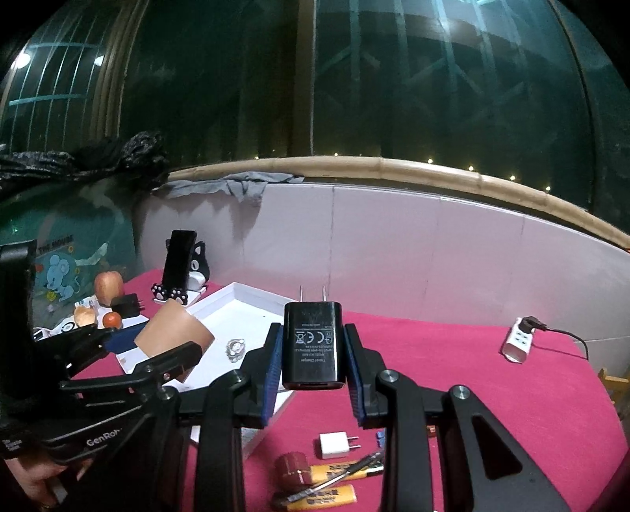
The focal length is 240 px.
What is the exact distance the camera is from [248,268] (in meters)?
0.542

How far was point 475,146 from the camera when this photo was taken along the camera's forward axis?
486 millimetres

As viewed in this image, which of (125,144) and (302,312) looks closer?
(302,312)

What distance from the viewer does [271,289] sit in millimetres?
544

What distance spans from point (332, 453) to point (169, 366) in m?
0.189

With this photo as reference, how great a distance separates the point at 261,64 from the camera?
20.89 inches

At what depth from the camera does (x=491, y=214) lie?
361 mm

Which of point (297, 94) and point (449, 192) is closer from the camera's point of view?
point (449, 192)

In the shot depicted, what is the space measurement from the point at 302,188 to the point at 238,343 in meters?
0.303

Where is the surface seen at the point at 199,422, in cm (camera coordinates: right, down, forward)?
(-3.7, 5.0, 6.0)

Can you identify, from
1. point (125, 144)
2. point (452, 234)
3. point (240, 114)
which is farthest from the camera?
point (240, 114)

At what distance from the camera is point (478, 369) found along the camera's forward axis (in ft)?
1.031

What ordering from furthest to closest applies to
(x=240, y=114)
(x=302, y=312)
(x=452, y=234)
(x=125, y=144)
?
1. (x=240, y=114)
2. (x=125, y=144)
3. (x=452, y=234)
4. (x=302, y=312)

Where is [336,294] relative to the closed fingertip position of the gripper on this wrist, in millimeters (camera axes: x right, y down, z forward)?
(49, 22, 373)

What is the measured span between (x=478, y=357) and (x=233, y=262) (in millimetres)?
554

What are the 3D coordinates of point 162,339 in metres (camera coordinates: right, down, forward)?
(-0.107, 0.052, 0.143)

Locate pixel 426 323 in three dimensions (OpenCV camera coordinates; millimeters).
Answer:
(236, 119, 454)

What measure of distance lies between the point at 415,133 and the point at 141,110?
3.513 feet

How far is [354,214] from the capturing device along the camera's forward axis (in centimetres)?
43.8

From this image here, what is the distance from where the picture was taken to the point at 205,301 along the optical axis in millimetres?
446

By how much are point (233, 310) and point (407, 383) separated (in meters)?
0.463

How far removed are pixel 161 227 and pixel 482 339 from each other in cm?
83.1

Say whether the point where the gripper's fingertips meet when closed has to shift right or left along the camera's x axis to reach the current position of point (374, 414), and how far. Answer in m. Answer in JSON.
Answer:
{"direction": "right", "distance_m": 0.018}

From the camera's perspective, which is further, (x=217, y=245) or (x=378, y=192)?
(x=217, y=245)

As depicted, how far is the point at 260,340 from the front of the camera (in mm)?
402

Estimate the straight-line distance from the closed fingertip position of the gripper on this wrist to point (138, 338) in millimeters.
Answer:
132

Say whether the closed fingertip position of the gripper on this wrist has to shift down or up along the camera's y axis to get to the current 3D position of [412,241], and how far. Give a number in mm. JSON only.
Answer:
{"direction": "up", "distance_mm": 83}
